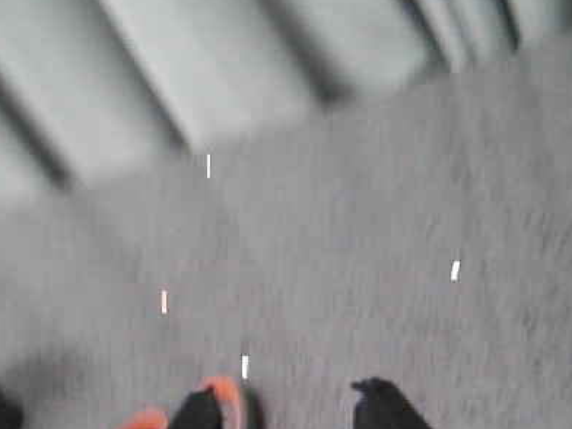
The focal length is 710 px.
[request] Let me know the depth of the surface at column 426, row 350. Report lengths in centimeters. No need to be exact. Digits only.
[reply] 33
[request] Of the surface at column 113, row 67 and the surface at column 101, row 413, which lies nearer to the camera?
[reply] surface at column 101, row 413
[request] Okay, the surface at column 425, row 29 versus the surface at column 504, row 143: which one's closer to the camera?
[reply] surface at column 504, row 143
